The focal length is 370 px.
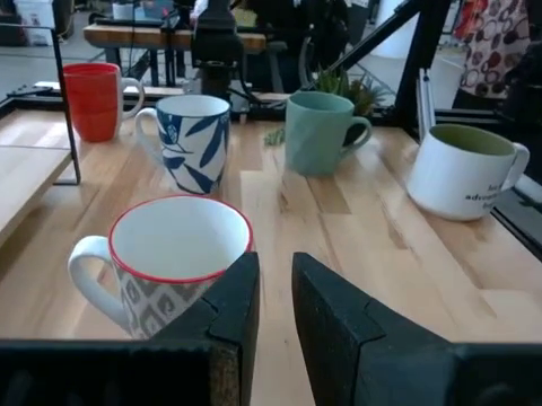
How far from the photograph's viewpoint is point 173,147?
39.8cm

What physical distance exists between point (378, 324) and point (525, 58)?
0.815 m

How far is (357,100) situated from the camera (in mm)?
569

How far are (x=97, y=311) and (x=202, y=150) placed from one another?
199 mm

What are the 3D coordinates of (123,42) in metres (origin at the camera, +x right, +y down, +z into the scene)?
(-0.633, -0.691, 1.528)

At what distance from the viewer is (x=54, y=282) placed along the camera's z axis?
30.3cm

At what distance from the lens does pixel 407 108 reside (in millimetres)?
700

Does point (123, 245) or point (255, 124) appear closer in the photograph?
point (123, 245)

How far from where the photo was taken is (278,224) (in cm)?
41.1

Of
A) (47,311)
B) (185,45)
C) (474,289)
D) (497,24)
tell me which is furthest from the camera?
(497,24)

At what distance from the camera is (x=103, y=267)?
1.063ft

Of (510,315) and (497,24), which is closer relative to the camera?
(510,315)

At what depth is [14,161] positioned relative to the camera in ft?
1.262

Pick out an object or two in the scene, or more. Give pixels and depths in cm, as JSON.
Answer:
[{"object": "red-rimmed patterned white mug", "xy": [178, 262], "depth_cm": 25.1}]

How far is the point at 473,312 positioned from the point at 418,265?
0.214 feet

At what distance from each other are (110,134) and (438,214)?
477 millimetres

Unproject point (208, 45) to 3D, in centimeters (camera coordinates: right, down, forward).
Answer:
(-10.3, -25.8, 59.5)

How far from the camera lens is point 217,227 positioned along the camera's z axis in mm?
241
